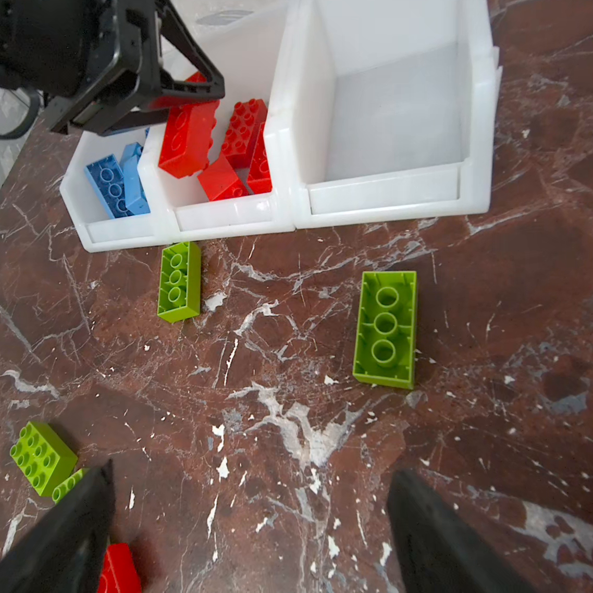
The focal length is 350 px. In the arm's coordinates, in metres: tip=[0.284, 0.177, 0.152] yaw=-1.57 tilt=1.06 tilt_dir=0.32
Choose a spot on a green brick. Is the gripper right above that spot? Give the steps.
Green brick: pixel (388, 298)
Where the gripper would land: (359, 488)
Error right in the picture ≈ 0.037 m
Error up in the picture ≈ 0.098 m
Picture right, in the arm's axes = (cos(yaw), sin(yaw)) = (cos(-1.57), sin(-1.57)) = (0.001, -1.000)
Picture up, in the arm's axes = (-sin(yaw), cos(yaw)) = (1.000, 0.001)
Move = error right · picture right + error up · picture up = 0.037 · (0.001, -1.000) + 0.098 · (1.000, 0.001) = (0.098, -0.037) m
Goal = tip + move = (0.284, 0.177) + (0.098, -0.037) = (0.382, 0.140) m
Length of the move = √(0.098² + (-0.037)²) = 0.105 m
Lined up (within 0.02 m)? 0.105 ≥ 0.02, so no
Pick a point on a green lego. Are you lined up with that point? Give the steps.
Green lego: pixel (45, 459)
Where the gripper would land: (359, 488)
Error right in the picture ≈ -0.255 m
Error up in the picture ≈ 0.022 m
Picture right, in the arm's axes = (cos(yaw), sin(yaw)) = (cos(-1.57), sin(-1.57)) = (0.001, -1.000)
Picture up, in the arm's axes = (-sin(yaw), cos(yaw)) = (1.000, 0.001)
Move = error right · picture right + error up · picture up = -0.255 · (0.001, -1.000) + 0.022 · (1.000, 0.001) = (0.022, 0.255) m
Goal = tip + move = (0.284, 0.177) + (0.022, 0.255) = (0.306, 0.432) m
Length of the move = √(0.022² + 0.255²) = 0.256 m
Lined up (within 0.02 m)? 0.256 ≥ 0.02, so no
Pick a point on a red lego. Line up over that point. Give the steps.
Red lego: pixel (249, 112)
Where the gripper would land: (359, 488)
Error right in the picture ≈ -0.052 m
Error up in the picture ≈ 0.307 m
Picture right, in the arm's axes = (cos(yaw), sin(yaw)) = (cos(-1.57), sin(-1.57)) = (0.001, -1.000)
Picture up, in the arm's axes = (-sin(yaw), cos(yaw)) = (1.000, 0.001)
Move = error right · picture right + error up · picture up = -0.052 · (0.001, -1.000) + 0.307 · (1.000, 0.001) = (0.307, 0.052) m
Goal = tip + move = (0.284, 0.177) + (0.307, 0.052) = (0.591, 0.229) m
Length of the move = √(0.307² + 0.052²) = 0.311 m
Lined up already (within 0.02 m)? 0.311 ≥ 0.02, so no
